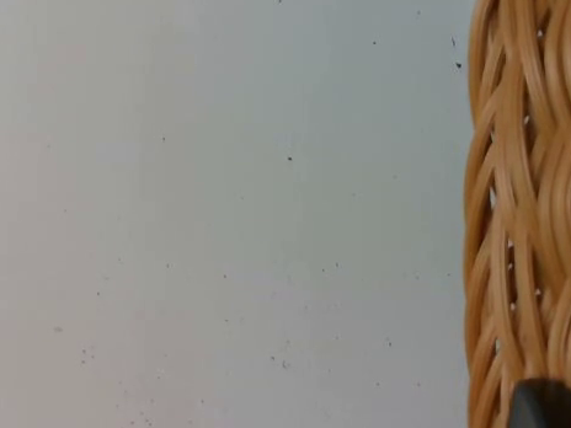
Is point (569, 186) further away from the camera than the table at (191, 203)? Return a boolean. false
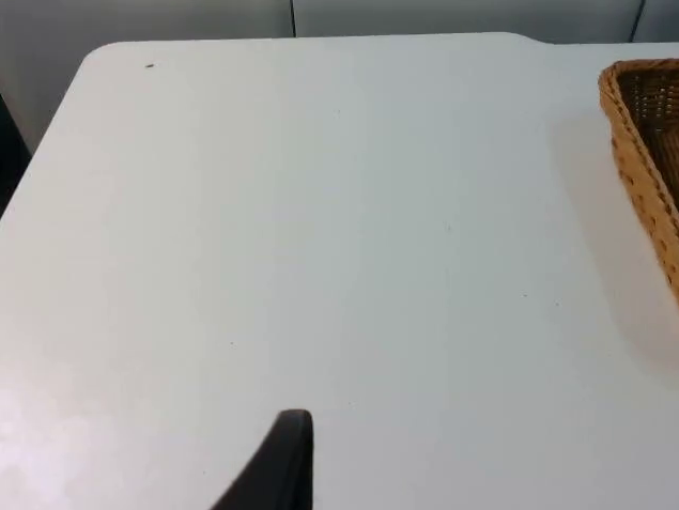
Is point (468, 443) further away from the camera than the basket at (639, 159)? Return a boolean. false
